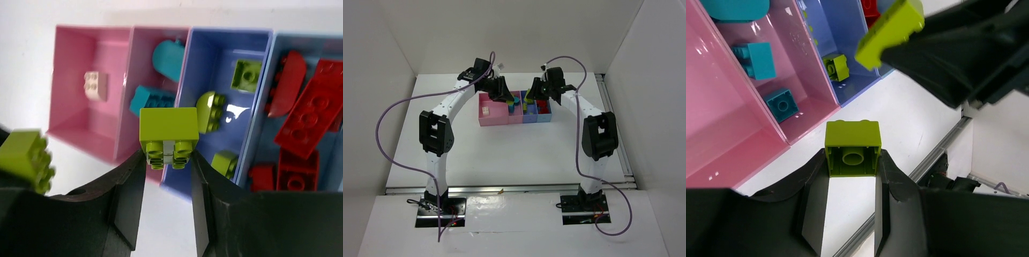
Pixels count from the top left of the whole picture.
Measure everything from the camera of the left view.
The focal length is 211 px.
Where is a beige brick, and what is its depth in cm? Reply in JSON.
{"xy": [95, 85], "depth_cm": 33.9}
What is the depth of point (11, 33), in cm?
51.0
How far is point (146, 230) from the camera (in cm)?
33.6
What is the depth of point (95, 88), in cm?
34.1
